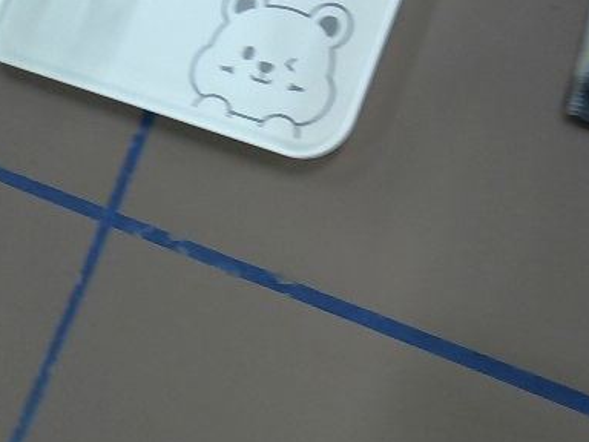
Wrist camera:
Input: is the spot at (31, 373) nearer to camera compared to the spot at (321, 367)
Output: Nope.
Input: Is the camera more than 0.7 m away from the spot at (503, 158)?
Output: Nope.
Input: What is the distance between the camera and the spot at (559, 155)? Measure in m. Leave out the unit.
Output: 0.384
Input: depth of the spot at (230, 389)
Measure in m. Leave out the unit.
Output: 0.421
Input: what's the real distance the spot at (559, 155) to the spot at (31, 373)
Measure in m. Leave out the unit.
Output: 0.354
Input: Roughly how far is the spot at (506, 49) from the spot at (503, 158) in the actual scene? Measure in m. Leave out the unit.
Output: 0.066
Input: What is the depth value of the spot at (310, 123)? Measure in m. Leave out the unit.
Output: 0.440
Input: In this picture, how far from the camera is the spot at (506, 49)? Measure in m. Leave out the unit.
Output: 0.408
